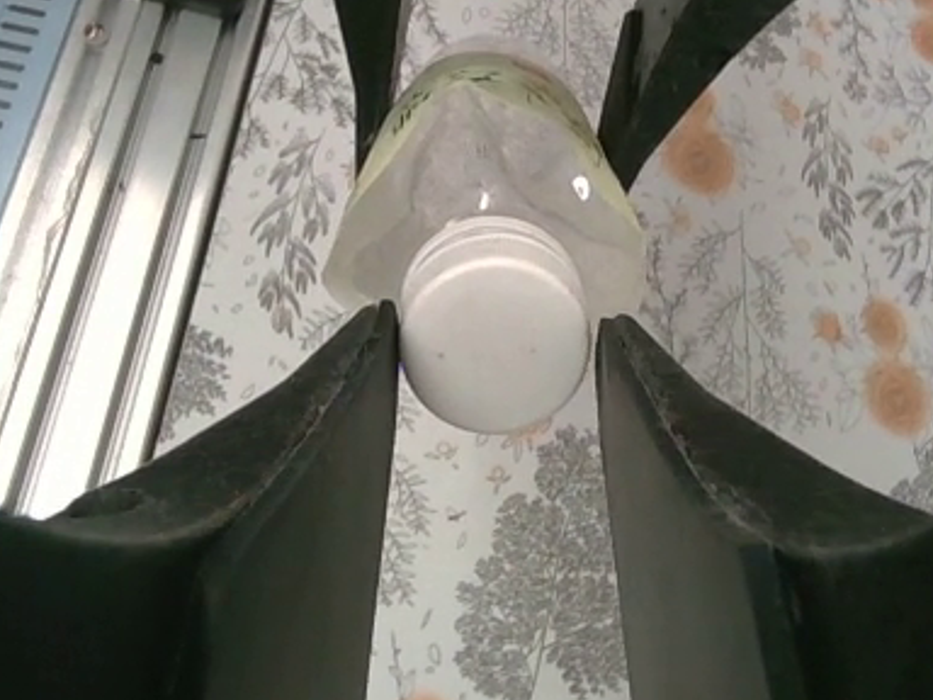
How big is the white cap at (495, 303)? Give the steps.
Actual size ≈ 3.4 cm
Edges: (495, 217), (495, 431)
Apparent size = 431 - 217 = 214 px
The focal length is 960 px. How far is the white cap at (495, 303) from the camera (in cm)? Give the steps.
Depth = focal length × actual size / apparent size = 960 × 3.4 / 214 = 15.3 cm
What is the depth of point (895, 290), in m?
0.56
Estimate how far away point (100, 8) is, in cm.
49.4
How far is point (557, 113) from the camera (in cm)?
19.2
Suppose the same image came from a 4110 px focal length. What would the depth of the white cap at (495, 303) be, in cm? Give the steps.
Depth = focal length × actual size / apparent size = 4110 × 3.4 / 214 = 65.3 cm
